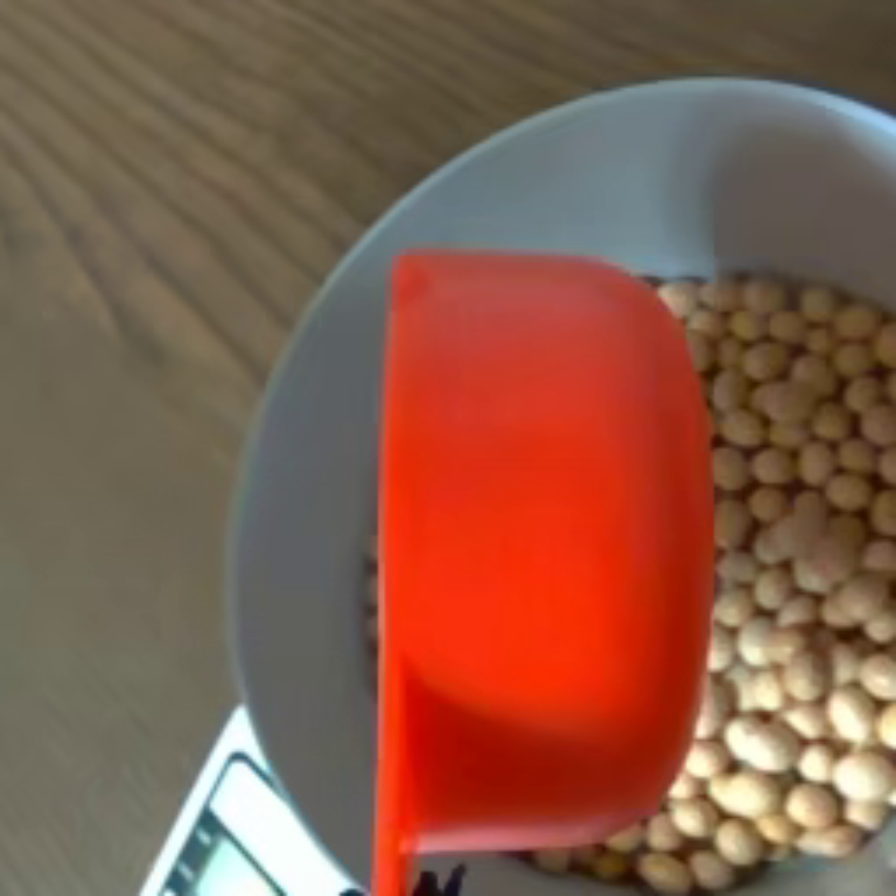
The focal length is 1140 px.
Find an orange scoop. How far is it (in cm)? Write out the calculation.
Position in the image: (544, 470)
Opposite edges: (384, 628), (706, 635)
Apparent span = sqrt((706 - 384)**2 + (635 - 628)**2) = 322 px
Real span ~ 2.8 cm
Distance from the camera = focal length * real span / apparent span = 1140 * 2.8 / 322 = 9.9 cm
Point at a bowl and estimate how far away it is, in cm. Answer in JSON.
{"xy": [684, 180], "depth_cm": 16.0}
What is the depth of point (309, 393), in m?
0.183
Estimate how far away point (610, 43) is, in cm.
25.2
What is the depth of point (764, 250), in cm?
16.9
